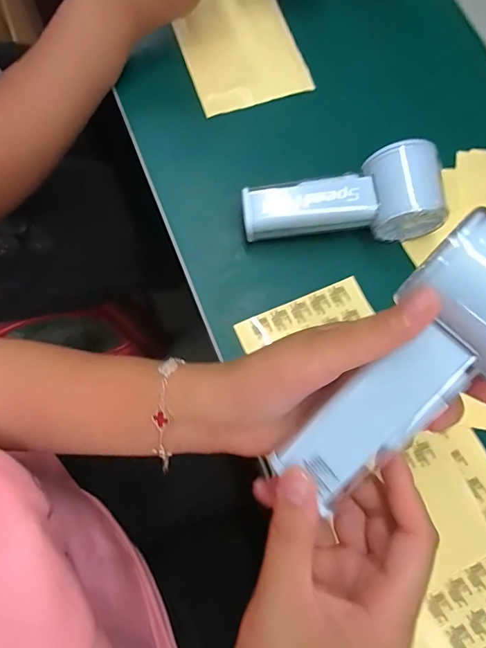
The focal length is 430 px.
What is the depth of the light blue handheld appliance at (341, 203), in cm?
33.3
